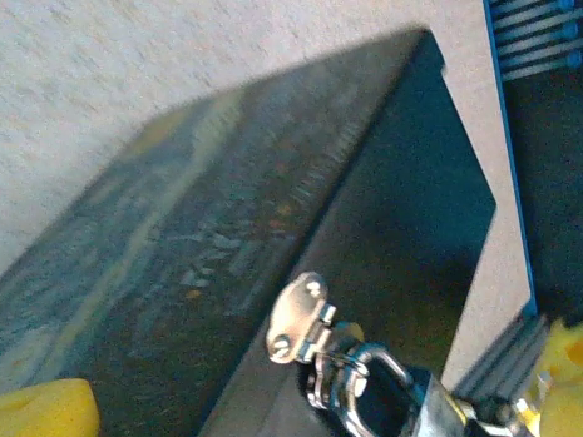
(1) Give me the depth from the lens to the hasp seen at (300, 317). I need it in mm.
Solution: 119 mm.
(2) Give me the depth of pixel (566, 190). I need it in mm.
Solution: 675 mm.
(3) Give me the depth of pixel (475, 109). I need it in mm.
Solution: 612 mm.
